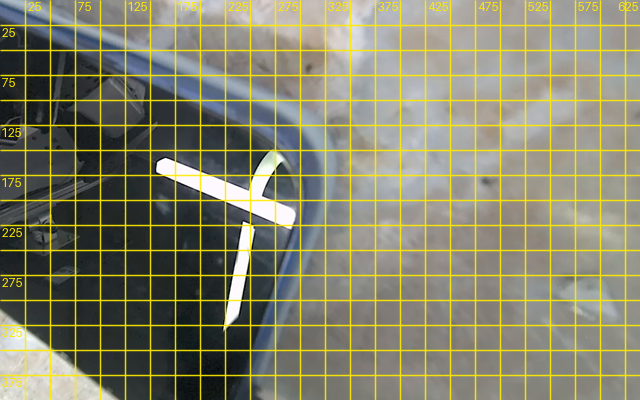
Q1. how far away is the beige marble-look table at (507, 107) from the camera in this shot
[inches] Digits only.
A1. 3.2

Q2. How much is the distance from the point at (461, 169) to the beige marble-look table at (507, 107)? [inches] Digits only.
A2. 0.5

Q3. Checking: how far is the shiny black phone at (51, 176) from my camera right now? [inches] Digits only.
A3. 3.5

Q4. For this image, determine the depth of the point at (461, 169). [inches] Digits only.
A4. 3.4

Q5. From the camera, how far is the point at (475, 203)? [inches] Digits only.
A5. 3.5

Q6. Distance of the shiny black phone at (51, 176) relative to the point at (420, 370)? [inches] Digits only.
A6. 3.3

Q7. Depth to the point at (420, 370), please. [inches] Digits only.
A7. 3.9

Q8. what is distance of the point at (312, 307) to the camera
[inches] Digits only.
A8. 4.0

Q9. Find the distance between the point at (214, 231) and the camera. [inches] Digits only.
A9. 3.3

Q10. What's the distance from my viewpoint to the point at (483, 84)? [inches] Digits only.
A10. 3.2

